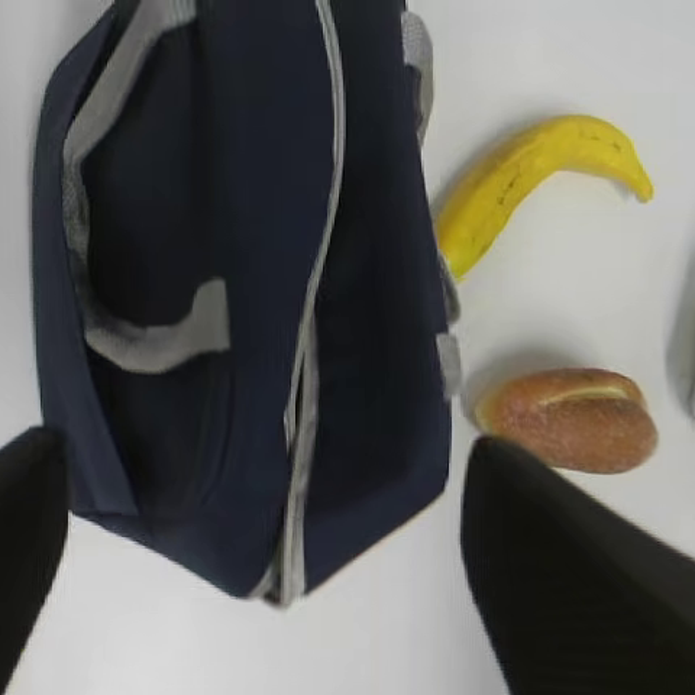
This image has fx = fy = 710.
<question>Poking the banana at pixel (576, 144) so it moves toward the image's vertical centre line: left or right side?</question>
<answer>Right</answer>
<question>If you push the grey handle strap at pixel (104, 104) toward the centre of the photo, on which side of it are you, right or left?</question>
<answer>Left</answer>
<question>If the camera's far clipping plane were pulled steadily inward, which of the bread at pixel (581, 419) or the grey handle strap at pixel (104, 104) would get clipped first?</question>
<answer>The bread</answer>
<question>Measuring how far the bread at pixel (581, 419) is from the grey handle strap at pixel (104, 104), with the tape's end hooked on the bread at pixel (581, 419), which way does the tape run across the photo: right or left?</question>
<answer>Left</answer>
